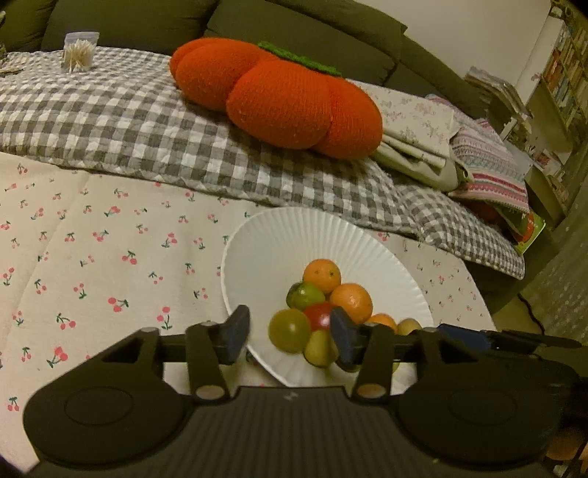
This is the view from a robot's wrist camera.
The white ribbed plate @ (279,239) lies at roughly 26.0cm from the camera.
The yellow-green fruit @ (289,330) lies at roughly 18.1cm from the camera.
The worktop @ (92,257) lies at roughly 18.9cm from the camera.
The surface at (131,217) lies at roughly 23.6cm from the camera.
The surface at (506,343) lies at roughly 16.0cm from the camera.
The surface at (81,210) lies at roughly 21.3cm from the camera.
